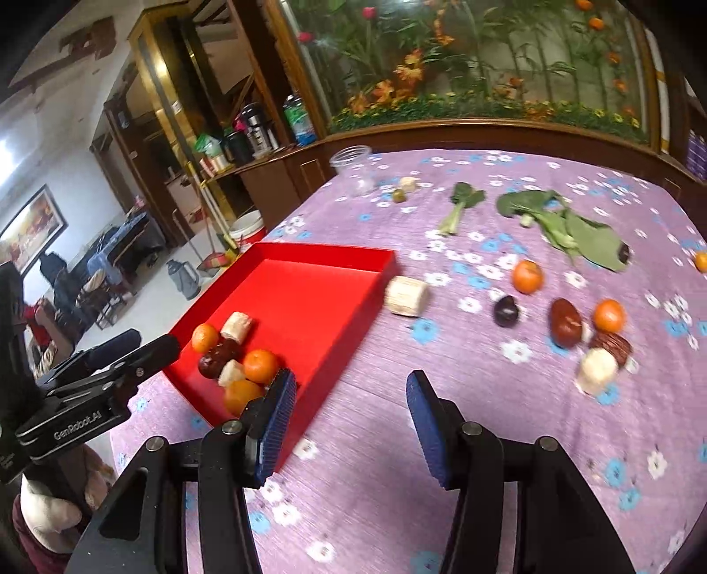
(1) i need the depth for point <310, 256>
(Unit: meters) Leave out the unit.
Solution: 0.349
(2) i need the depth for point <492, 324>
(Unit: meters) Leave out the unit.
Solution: 0.215
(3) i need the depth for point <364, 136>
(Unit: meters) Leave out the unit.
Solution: 1.187
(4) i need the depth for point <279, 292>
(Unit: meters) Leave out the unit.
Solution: 0.337
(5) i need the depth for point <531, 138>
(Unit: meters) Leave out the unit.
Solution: 0.811
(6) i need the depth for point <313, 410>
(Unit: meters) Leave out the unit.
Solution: 0.202
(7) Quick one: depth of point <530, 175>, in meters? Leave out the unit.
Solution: 0.389
